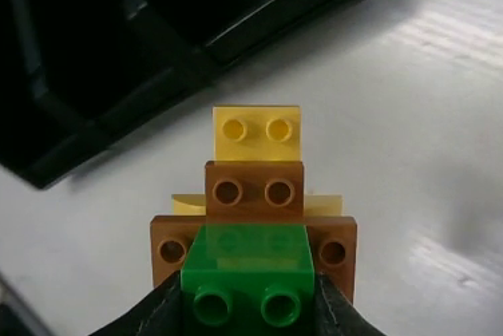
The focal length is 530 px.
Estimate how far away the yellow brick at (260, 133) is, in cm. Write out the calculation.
Actual size ≈ 3.0 cm
Edges: (216, 133), (300, 133)
Apparent size = 300 - 216 = 84 px
Depth = focal length * actual size / apparent size = 530 * 3.0 / 84 = 18.9 cm
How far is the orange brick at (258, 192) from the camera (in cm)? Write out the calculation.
Actual size ≈ 3.1 cm
Edges: (206, 192), (303, 192)
Apparent size = 303 - 206 = 97 px
Depth = focal length * actual size / apparent size = 530 * 3.1 / 97 = 16.9 cm
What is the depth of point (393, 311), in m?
0.306
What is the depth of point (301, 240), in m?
0.150
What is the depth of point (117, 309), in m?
0.481
